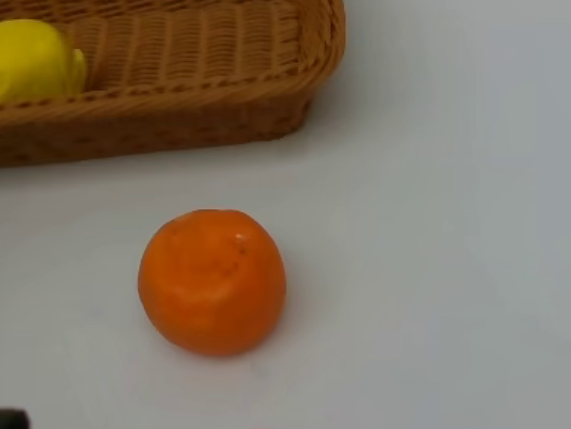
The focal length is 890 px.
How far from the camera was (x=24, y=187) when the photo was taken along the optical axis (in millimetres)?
568

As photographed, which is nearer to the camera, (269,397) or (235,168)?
(269,397)

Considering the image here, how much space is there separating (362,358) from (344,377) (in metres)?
0.014

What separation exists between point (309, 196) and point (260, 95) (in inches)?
2.88

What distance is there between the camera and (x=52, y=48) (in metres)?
0.567

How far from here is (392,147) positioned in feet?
1.777

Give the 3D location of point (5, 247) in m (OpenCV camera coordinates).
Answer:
(-0.163, 0.019, 0.536)

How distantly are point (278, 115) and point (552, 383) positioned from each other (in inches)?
8.76

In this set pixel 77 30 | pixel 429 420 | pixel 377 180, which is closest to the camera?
pixel 429 420

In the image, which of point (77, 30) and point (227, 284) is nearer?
point (227, 284)

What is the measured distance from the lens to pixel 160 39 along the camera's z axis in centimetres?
64.9

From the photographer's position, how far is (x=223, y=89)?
0.484m

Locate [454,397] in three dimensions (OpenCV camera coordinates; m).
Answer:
(0.080, 0.087, 0.420)

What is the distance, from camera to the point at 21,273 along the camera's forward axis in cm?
51.9

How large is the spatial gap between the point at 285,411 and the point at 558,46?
311 mm

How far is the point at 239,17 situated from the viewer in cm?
65.4

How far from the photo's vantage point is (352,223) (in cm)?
50.5

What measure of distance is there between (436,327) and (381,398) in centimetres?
4.9

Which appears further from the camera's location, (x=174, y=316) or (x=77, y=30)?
(x=77, y=30)

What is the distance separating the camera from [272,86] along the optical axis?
482mm

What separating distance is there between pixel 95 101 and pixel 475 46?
0.255 m

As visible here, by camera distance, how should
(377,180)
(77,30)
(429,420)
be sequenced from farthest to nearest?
(77,30) > (377,180) > (429,420)

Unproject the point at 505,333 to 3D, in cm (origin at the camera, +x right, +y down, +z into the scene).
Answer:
(10.9, 5.9, 44.0)
